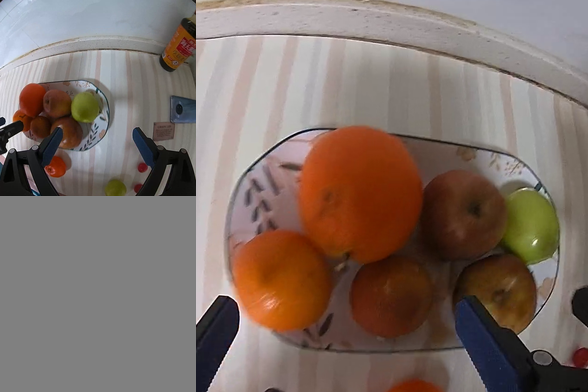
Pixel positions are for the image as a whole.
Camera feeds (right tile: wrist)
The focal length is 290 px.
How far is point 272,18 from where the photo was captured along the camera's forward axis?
21.1cm

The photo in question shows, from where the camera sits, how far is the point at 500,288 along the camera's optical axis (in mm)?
171

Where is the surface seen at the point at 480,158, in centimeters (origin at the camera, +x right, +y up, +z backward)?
(7.3, 3.1, -22.8)

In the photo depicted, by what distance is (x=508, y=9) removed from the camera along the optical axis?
20.9 cm

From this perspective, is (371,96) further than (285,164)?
Yes

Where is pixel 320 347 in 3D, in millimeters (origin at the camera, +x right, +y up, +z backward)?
(-46, -103, -170)

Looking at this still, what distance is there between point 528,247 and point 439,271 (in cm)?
7.4

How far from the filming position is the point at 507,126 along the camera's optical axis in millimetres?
272

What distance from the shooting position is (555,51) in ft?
0.83

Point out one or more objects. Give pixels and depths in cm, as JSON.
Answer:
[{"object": "patterned plate", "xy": [260, 166], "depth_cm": 18.4}]

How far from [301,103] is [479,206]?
0.16 metres

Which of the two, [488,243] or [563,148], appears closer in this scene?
[488,243]

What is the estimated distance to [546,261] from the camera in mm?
231

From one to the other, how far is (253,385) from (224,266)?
104 millimetres

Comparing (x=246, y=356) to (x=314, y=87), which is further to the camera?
(x=314, y=87)

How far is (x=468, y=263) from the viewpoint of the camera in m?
0.23

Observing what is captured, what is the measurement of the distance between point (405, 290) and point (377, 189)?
61 mm

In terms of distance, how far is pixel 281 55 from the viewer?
0.753ft
